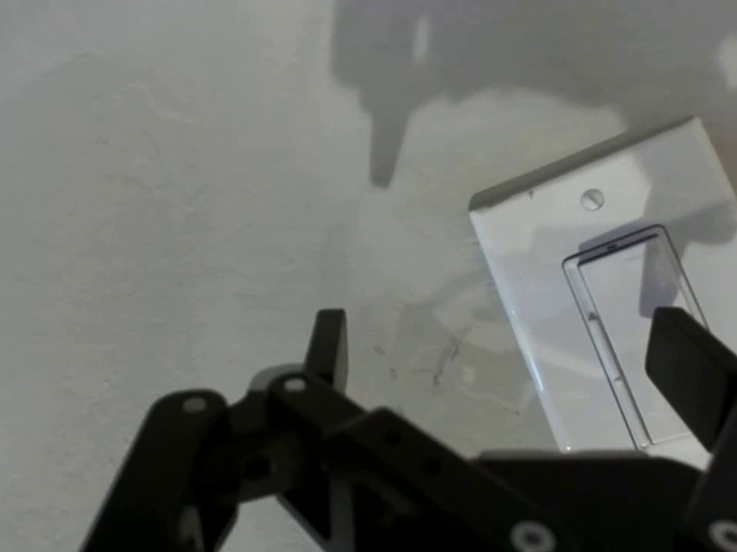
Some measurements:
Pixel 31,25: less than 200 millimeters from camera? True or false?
false

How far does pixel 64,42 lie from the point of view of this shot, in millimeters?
269 millimeters

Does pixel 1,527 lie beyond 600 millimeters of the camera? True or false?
false

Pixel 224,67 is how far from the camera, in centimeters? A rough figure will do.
24 centimeters

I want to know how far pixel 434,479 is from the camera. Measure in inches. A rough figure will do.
3 inches

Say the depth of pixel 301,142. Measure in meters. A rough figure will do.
0.23 meters

